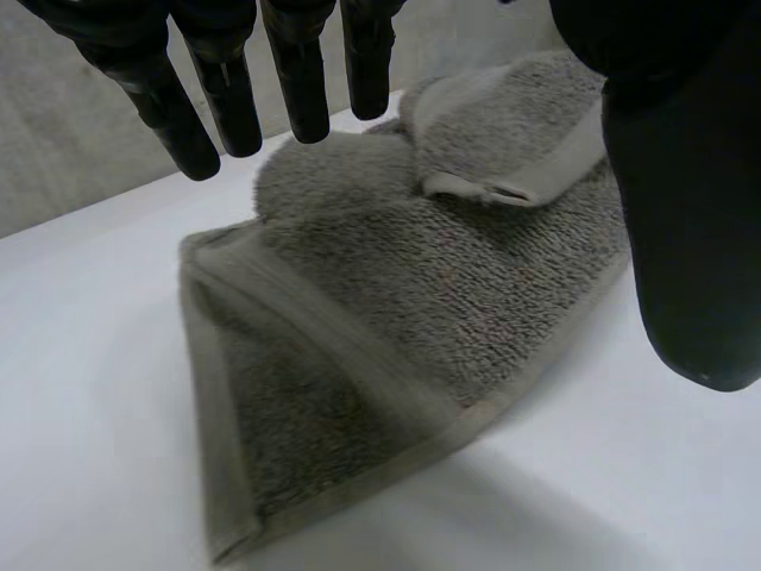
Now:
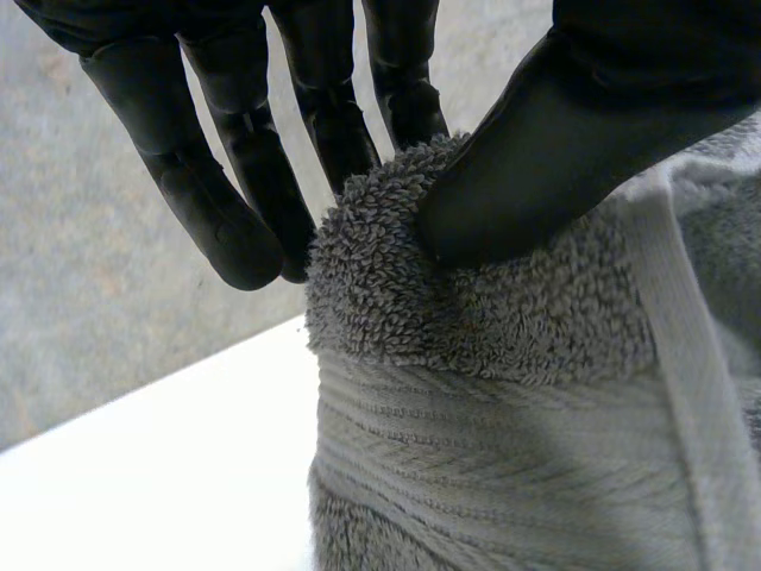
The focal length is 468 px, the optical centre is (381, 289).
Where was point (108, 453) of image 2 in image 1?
out of view
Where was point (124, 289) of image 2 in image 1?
out of view
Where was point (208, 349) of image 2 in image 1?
out of view
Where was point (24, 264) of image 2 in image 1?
out of view
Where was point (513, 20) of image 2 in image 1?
out of view
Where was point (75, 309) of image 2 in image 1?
out of view
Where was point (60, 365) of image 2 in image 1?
out of view
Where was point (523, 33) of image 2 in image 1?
out of view
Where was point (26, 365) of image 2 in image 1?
out of view
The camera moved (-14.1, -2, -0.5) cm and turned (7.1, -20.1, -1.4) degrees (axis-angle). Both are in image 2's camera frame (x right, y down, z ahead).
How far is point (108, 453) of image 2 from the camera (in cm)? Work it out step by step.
In image 1: out of view, so can't triangulate
Estimated depth ≈ 49.2 cm
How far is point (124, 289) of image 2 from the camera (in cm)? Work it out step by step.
In image 1: out of view, so can't triangulate
Estimated depth ≈ 61.1 cm
